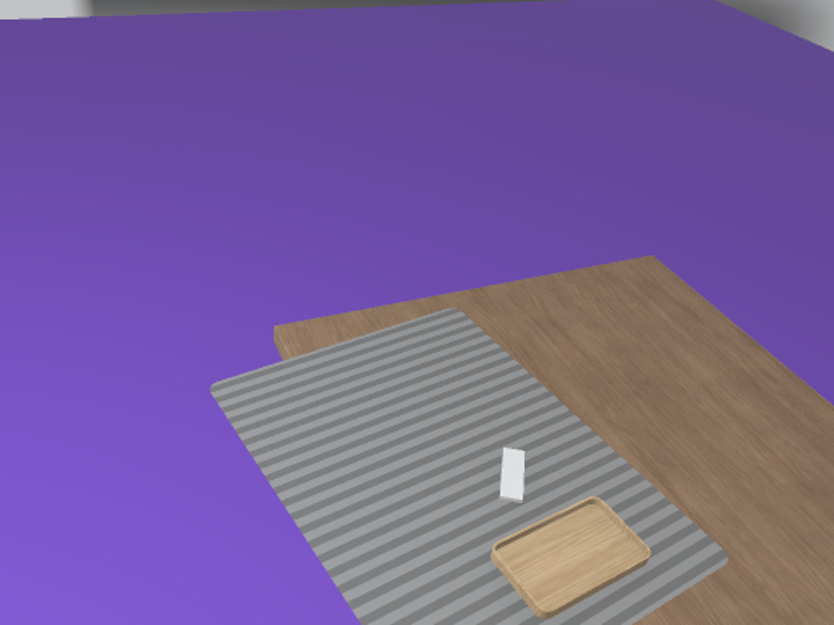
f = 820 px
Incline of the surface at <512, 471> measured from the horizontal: 0°
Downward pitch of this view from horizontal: 36°
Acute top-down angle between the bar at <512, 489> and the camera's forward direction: 4°
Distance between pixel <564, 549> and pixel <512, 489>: 0.081 m
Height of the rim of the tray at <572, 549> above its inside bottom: 0.008 m
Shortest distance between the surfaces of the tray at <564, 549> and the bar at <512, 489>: 0.032 m
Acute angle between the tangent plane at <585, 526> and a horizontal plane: 0°
